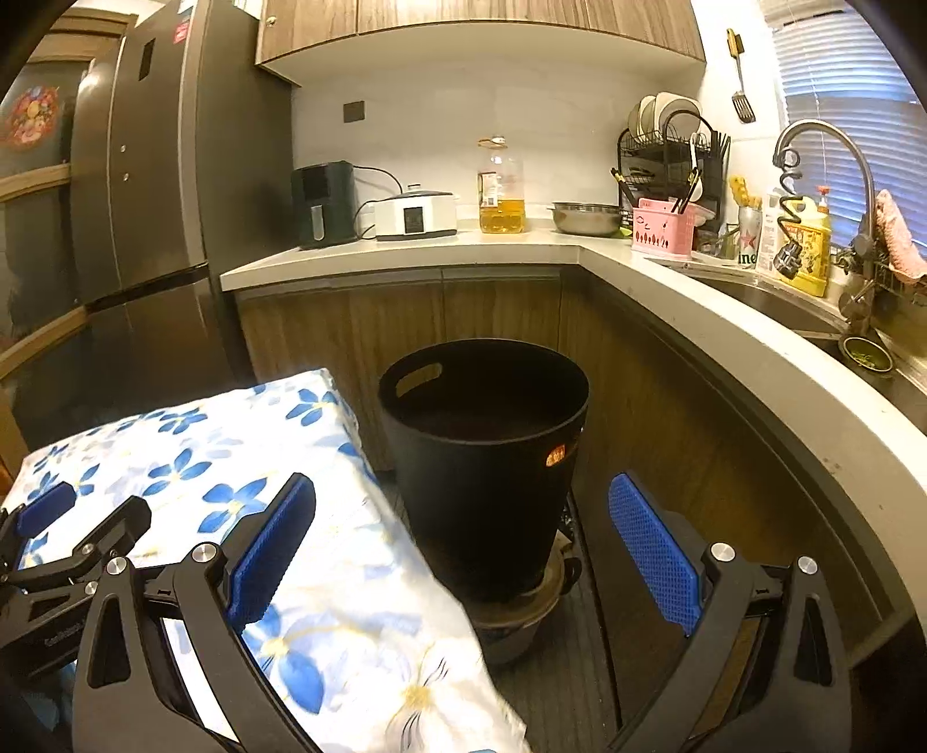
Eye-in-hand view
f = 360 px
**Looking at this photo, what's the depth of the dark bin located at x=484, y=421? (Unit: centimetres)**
51.3

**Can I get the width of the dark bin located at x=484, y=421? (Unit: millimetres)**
176

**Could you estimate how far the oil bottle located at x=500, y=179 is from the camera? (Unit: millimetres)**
1030

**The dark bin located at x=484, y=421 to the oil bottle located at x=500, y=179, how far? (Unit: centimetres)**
88.3

